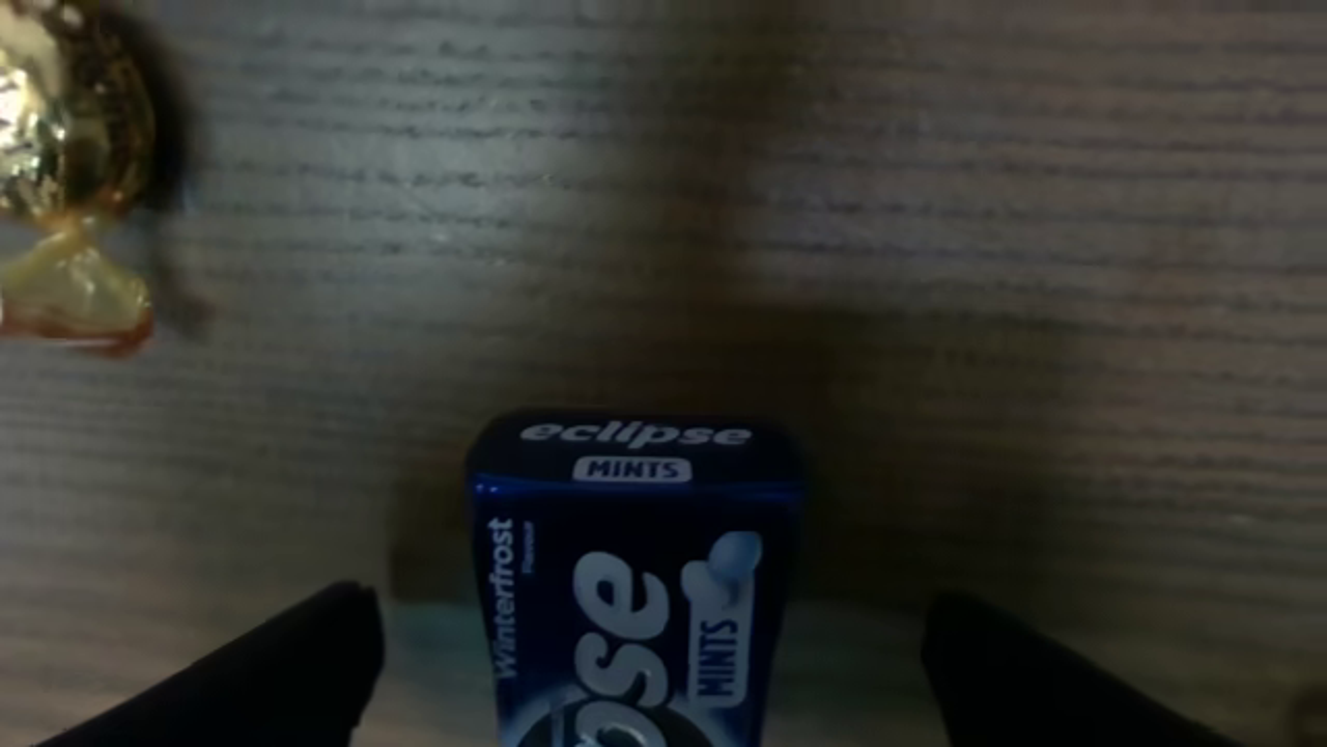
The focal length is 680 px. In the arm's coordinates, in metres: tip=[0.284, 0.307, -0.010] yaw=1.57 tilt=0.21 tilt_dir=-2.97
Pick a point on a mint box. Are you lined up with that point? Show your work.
Mint box: pixel (633, 561)
Spot straight below the gripper: (662, 588)
Offset right in the picture ≈ -0.003 m
Offset up in the picture ≈ 0.018 m
Picture right, in the arm's axes = (cos(yaw), sin(yaw)) = (cos(1.57), sin(1.57)) = (0.001, 1.000)
Picture up, in the arm's axes = (-sin(yaw), cos(yaw)) = (-1.000, 0.001)
Move = offset right × picture right + offset up × picture up = -0.003 × (0.001, 1.000) + 0.018 × (-1.000, 0.001) = (-0.018, -0.003) m
Goal = tip + move = (0.284, 0.307) + (-0.018, -0.003) = (0.266, 0.304) m
Distance to move = √((-0.018)² + (-0.003)²) = 0.018 m
Lined up (within 0.02 m)? 0.018 < 0.02, so yes
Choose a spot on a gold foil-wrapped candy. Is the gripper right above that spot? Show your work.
Gold foil-wrapped candy: pixel (63, 125)
Spot straight below the gripper: (662, 588)
Offset right in the picture ≈ -0.065 m
Offset up in the picture ≈ 0.063 m
Picture right, in the arm's axes = (cos(yaw), sin(yaw)) = (cos(1.57), sin(1.57)) = (0.001, 1.000)
Picture up, in the arm's axes = (-sin(yaw), cos(yaw)) = (-1.000, 0.001)
Move = offset right × picture right + offset up × picture up = -0.065 × (0.001, 1.000) + 0.063 × (-1.000, 0.001) = (-0.063, -0.065) m
Goal = tip + move = (0.284, 0.307) + (-0.063, -0.065) = (0.221, 0.242) m
Distance to move = √((-0.063)² + (-0.065)²) = 0.091 m
Lined up (within 0.02 m)? 0.091 ≥ 0.02, so no
